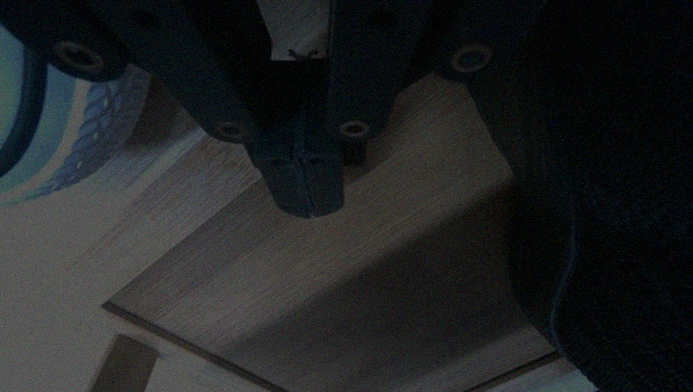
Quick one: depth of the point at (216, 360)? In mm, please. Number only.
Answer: 173
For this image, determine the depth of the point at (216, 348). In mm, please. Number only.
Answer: 170
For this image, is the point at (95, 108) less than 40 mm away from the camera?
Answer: No.
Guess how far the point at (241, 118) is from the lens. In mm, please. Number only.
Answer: 68
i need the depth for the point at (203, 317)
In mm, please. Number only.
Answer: 157
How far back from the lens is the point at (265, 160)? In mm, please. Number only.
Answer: 78
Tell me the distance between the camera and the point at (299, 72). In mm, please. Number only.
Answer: 82
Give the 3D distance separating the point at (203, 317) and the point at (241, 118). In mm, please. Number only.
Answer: 120
